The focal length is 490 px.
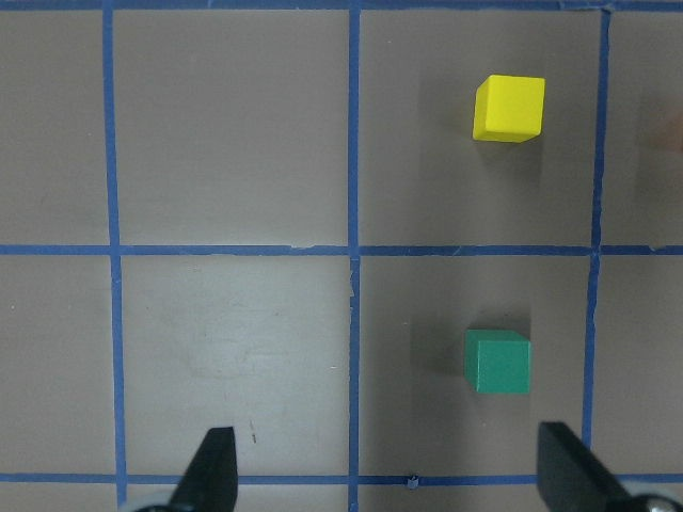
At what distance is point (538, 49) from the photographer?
48.0 centimetres

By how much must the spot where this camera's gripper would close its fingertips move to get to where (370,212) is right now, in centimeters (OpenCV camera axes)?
(1.4, -10.2, 33.1)

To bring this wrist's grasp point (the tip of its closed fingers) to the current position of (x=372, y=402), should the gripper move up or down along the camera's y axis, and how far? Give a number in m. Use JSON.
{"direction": "down", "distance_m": 0.090}

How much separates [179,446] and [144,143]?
1.011 ft

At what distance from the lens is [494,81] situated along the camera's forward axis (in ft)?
1.428

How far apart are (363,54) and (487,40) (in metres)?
0.121

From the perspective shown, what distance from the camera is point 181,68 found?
480 millimetres

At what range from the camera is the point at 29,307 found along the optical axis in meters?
0.497

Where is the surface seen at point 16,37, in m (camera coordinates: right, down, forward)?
(-0.318, -0.214, 0.477)

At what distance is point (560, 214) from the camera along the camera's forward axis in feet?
1.613

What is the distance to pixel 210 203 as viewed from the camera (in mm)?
490

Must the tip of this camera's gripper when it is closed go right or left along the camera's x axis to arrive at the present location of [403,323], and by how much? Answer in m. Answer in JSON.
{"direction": "right", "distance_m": 0.048}

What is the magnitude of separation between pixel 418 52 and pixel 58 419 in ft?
1.697

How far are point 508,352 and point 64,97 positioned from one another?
1.602 feet

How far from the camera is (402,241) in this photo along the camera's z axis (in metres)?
0.493

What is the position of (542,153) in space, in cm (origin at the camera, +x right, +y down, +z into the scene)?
(19.5, -10.3, 48.7)

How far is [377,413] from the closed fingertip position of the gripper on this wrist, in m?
0.361

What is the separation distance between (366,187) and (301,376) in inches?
7.93

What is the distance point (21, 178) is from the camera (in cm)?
48.7

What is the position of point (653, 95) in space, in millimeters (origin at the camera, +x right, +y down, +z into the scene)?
(303, -160, 483)

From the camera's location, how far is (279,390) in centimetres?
50.4

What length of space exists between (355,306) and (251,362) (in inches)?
4.73
